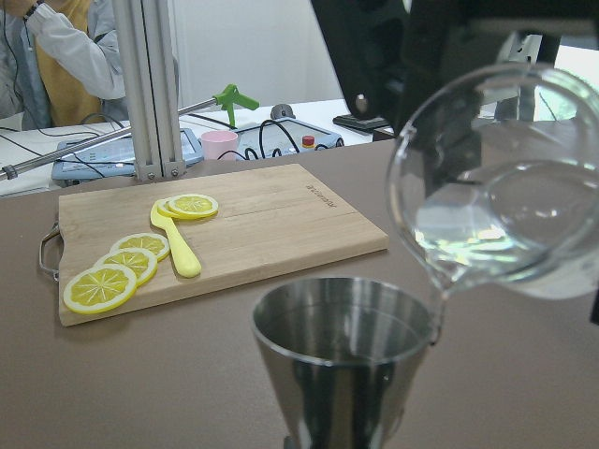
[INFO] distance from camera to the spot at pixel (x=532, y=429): 11.5 inches.
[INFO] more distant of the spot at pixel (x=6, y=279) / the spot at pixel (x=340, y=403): The spot at pixel (x=6, y=279).
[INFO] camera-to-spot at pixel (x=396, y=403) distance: 4.3 inches.
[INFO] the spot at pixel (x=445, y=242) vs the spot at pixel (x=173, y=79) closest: The spot at pixel (x=445, y=242).
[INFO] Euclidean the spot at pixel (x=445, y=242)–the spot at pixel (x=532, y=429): 10.6 inches.
